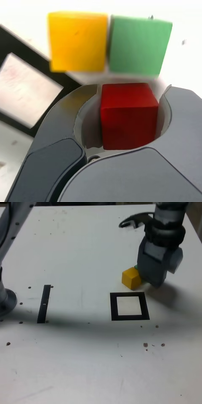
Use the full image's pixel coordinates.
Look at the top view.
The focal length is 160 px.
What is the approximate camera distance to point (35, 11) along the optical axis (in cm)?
14.1

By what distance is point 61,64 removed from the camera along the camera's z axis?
0.124m

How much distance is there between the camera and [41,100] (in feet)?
0.611

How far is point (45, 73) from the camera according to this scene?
170 millimetres

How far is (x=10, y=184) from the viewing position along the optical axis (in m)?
0.266

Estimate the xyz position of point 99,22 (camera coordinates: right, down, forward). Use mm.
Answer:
(-1, -53, 112)

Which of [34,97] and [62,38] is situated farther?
[34,97]

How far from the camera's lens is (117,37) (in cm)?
11.9

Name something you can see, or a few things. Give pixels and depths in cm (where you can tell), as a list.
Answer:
- red cube (129, 114)
- small yellow cube (78, 41): 11.7 cm
- green cube (139, 44): 12.1 cm

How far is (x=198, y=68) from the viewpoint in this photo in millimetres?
168

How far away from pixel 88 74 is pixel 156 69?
0.070 meters

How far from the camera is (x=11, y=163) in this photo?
0.240m

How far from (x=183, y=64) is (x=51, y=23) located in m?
0.130

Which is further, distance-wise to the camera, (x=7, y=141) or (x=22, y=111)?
(x=7, y=141)

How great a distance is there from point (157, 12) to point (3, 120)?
20.4 centimetres

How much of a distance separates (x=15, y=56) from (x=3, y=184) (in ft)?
0.728

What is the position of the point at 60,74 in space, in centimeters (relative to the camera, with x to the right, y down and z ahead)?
(-4.2, -2.8, 17.0)

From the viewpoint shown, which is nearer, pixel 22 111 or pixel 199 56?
pixel 199 56
